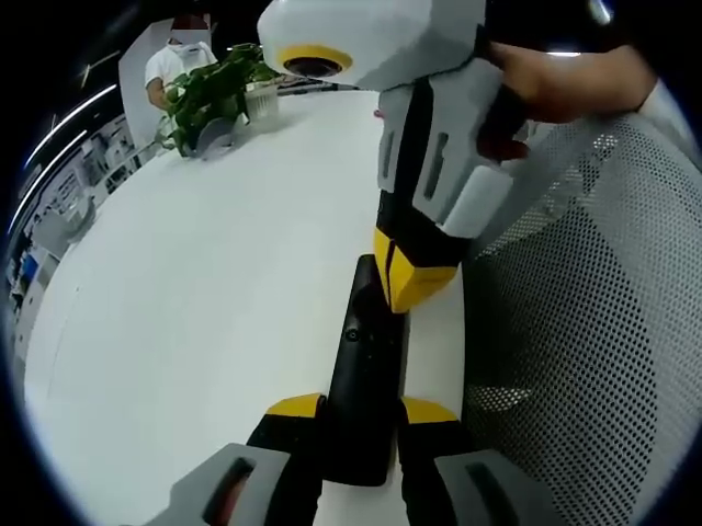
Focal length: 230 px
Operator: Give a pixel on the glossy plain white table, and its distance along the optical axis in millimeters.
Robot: <208, 296>, 166 mm
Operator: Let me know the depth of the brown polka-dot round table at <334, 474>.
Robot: I'd need a view that shows the brown polka-dot round table, and this one doesn't.
